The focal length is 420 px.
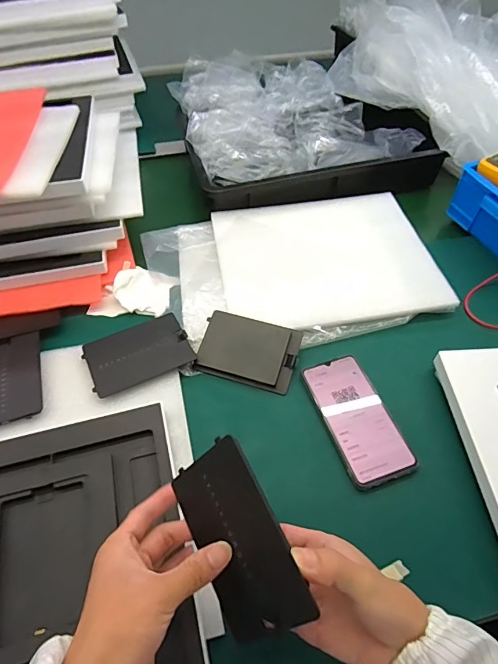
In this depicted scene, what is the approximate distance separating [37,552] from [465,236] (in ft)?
2.308

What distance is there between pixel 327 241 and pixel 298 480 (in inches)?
14.01

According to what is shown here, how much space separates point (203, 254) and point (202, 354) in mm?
179

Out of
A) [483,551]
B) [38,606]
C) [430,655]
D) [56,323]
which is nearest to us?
[430,655]

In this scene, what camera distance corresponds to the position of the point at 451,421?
457mm

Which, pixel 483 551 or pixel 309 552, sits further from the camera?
pixel 483 551

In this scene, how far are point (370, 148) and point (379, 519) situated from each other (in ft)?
1.781

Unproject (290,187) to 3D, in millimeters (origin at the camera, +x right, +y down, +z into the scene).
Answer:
(66, -230, 676)

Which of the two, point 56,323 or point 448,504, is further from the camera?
point 56,323

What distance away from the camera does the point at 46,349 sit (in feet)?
1.709

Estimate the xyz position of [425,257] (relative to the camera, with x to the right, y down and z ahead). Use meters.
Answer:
(0.246, -0.103, 0.589)

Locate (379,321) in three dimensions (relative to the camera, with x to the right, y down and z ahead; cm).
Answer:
(16.7, -1.4, 54.3)

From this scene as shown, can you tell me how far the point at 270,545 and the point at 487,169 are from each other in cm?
60.5

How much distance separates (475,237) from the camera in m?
0.648

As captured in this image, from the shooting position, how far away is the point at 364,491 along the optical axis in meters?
0.421

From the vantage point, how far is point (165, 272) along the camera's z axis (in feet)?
2.030

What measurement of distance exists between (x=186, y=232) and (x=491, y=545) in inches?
21.59

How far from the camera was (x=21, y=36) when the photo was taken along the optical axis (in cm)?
71.8

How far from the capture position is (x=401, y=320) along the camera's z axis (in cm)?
54.6

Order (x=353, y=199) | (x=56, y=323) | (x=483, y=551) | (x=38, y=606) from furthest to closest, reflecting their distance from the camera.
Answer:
(x=353, y=199), (x=56, y=323), (x=483, y=551), (x=38, y=606)

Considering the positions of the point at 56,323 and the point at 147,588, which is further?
the point at 56,323

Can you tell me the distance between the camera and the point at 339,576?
260 mm

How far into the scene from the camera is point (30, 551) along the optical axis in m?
0.371
